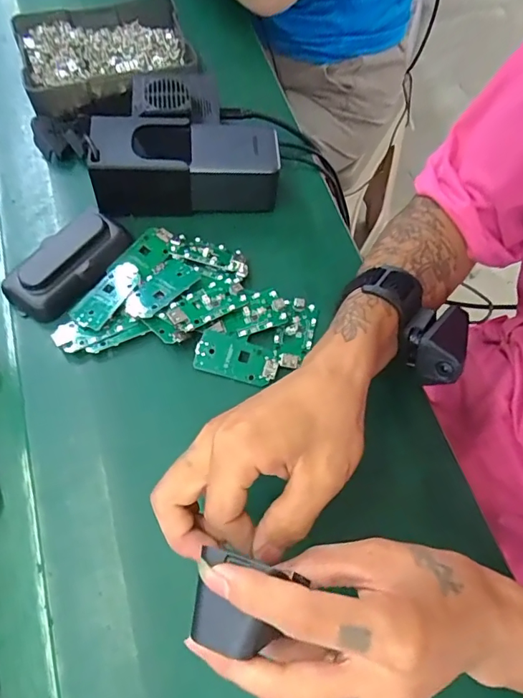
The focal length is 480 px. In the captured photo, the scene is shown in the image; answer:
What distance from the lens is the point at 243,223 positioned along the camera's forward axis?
444 mm

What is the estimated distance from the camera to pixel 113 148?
39.6 cm

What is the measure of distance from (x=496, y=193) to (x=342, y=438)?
218 mm

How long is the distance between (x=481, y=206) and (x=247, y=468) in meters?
0.269

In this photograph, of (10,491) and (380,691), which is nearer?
(380,691)

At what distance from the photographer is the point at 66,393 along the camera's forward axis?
0.358 m

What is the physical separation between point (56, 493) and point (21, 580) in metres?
0.060

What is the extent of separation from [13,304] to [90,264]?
7.2 centimetres

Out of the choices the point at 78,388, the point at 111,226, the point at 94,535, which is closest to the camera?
the point at 94,535

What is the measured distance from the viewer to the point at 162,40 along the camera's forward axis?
1.669 feet

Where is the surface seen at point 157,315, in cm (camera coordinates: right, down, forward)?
(-8.2, -2.5, 37.9)

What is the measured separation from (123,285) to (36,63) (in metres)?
0.262

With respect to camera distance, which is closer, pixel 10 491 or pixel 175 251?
pixel 10 491

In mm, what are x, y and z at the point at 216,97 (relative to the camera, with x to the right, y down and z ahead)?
(-42, -232, 463)

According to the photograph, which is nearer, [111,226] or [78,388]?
[78,388]

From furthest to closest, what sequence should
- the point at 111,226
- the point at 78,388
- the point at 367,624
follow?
the point at 111,226 → the point at 78,388 → the point at 367,624

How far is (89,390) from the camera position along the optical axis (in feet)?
1.177

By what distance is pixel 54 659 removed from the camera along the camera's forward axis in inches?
11.07

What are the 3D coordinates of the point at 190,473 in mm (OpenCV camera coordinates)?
(-38, 66, 247)

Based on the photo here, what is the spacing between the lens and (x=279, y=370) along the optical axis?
370 millimetres

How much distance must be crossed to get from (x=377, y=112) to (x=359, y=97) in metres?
0.061

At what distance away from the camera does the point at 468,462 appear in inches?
15.95

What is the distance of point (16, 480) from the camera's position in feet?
1.118
